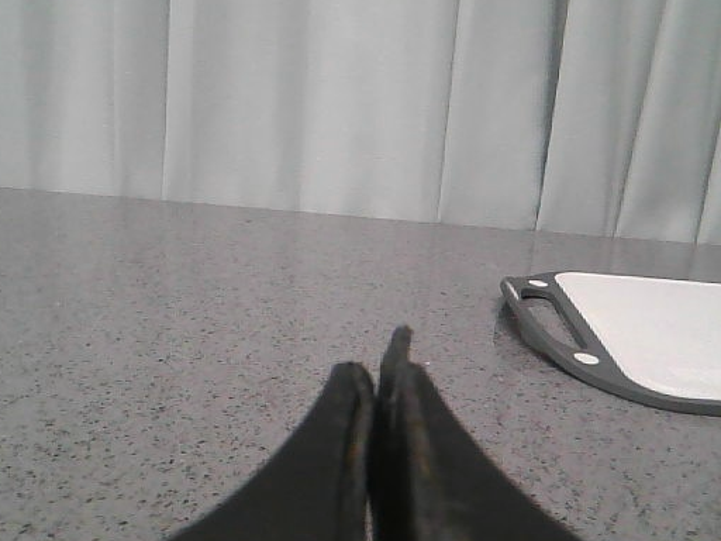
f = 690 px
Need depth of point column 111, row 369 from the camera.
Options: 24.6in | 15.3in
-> 15.3in
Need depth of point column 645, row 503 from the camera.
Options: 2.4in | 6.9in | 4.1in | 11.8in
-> 11.8in
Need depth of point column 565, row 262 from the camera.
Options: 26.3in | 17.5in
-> 26.3in
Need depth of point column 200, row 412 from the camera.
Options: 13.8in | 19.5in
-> 13.8in
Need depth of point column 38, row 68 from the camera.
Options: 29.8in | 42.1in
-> 29.8in
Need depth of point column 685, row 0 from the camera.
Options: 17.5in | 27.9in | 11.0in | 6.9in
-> 27.9in
